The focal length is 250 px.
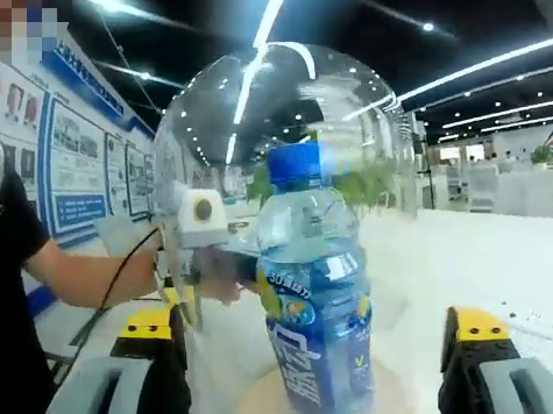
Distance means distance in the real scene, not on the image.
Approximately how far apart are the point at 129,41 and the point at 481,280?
3.615 meters

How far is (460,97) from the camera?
132.05 inches

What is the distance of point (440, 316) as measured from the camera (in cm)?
25.9

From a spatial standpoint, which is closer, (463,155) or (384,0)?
(384,0)

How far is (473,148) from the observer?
148.50 inches

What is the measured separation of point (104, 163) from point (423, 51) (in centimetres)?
453.1

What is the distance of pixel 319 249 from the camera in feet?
0.400

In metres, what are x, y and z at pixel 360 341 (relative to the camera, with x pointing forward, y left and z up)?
(0.125, -0.046, -0.081)

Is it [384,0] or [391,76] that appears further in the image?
[391,76]

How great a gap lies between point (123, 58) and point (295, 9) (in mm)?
2342

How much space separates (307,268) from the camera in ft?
0.393

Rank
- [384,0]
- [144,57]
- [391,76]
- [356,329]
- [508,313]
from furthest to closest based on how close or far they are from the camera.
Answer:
[391,76] > [144,57] > [384,0] > [508,313] > [356,329]

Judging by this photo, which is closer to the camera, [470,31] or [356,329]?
[356,329]

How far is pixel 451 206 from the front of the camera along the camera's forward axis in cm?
347.9

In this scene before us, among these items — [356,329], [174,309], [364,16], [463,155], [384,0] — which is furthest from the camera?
[463,155]

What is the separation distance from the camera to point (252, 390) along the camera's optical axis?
0.628 feet

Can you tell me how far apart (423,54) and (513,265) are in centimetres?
357.7

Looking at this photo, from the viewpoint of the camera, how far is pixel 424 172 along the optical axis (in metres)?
3.448

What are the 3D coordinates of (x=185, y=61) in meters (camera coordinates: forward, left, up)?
(2.824, 1.344, 1.967)

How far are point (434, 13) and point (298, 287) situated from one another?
3.267 metres

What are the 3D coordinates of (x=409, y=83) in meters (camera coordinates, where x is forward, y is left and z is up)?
(3.348, -2.194, 2.110)

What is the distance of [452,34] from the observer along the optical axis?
195.7cm

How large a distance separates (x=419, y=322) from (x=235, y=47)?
332.7 cm
